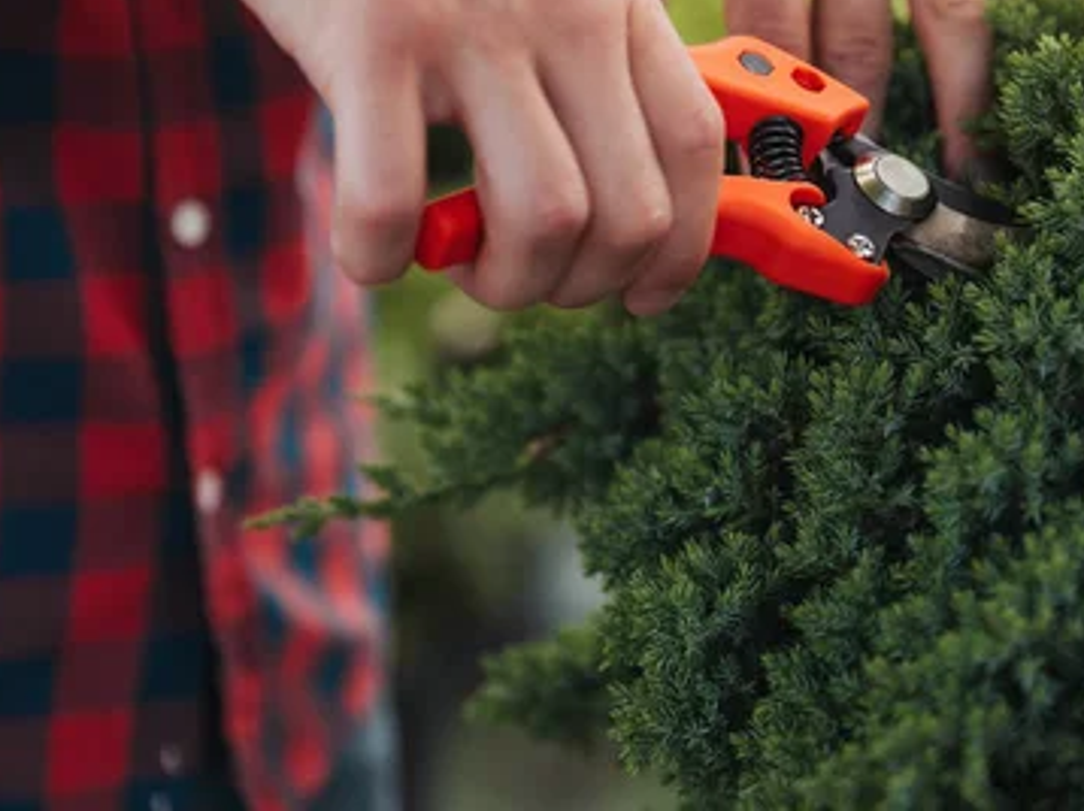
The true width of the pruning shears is 0.062 m.
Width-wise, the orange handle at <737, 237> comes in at 0.020 m.
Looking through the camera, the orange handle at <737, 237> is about 0.733 m away.
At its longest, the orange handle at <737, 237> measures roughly 0.126 m.
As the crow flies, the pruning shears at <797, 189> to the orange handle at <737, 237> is 0.022 m.
